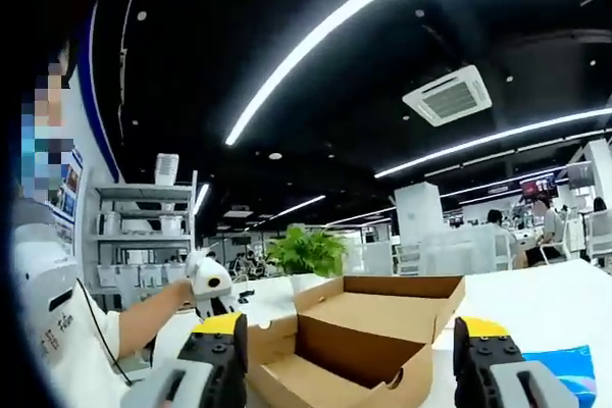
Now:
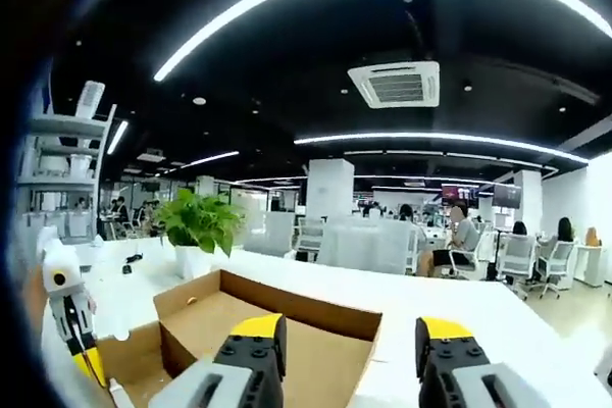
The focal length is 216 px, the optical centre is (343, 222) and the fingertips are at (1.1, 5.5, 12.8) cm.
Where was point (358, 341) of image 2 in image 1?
[444, 299]
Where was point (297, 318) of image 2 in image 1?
[403, 294]
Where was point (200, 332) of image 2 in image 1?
[334, 313]
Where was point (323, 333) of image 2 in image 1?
[420, 298]
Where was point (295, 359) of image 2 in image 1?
[401, 314]
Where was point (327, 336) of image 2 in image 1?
[424, 299]
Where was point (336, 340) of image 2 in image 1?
[429, 301]
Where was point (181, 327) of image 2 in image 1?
[317, 314]
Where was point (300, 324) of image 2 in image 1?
[405, 297]
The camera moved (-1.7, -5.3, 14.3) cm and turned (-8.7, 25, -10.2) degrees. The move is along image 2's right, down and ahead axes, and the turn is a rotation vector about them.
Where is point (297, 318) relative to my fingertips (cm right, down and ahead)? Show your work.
In image 1: (403, 294)
Lens distortion: small
Without the rotation = (403, 294) rotated by (8.7, -25, 10.2) degrees = (297, 259)
Shift in y = 259 − 318 = -59 px
Pixels from centre = 259 − 222 = 37 px
Depth = (focal length × move down − pixels from centre × move ahead) / shift = (216 × (-5.3) − 37 × 14.3) / (-59) = (-1144.8 − 529.1) / (-59) = -1673.9 / (-59) = 28.4 cm
Right of the camera ≈ -6.6 cm
Down from the camera ≈ 13.9 cm
From the fingertips = (right, down, depth) − fingertips = (-6.6, 13.9, 28.4) − (1.1, 5.5, 12.8) = (-7.7, 8.4, 15.6) cm
Would closing now pinch that exact spot? no
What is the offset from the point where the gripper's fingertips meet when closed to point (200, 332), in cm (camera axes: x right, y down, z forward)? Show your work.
In image 1: (334, 313)
Lens distortion: too large to triangulate
Depth ≈ 21.6 cm
Right of the camera ≈ -19.4 cm
Down from the camera ≈ 14.9 cm
From the fingertips = (right, down, depth) − fingertips = (-19.4, 14.9, 21.6) − (1.1, 5.5, 12.8) = (-20.5, 9.4, 8.8) cm
Would closing now pinch that exact spot? no
